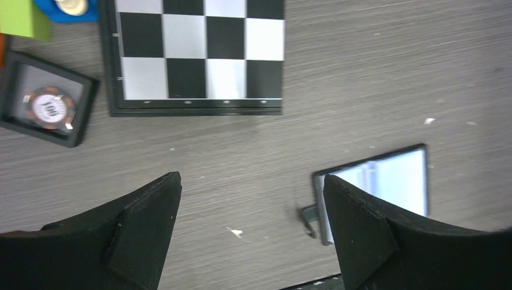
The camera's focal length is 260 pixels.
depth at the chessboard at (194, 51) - 0.230 m
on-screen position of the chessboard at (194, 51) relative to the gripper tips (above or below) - above
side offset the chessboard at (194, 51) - 0.051 m to the left
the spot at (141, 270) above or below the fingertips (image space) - below
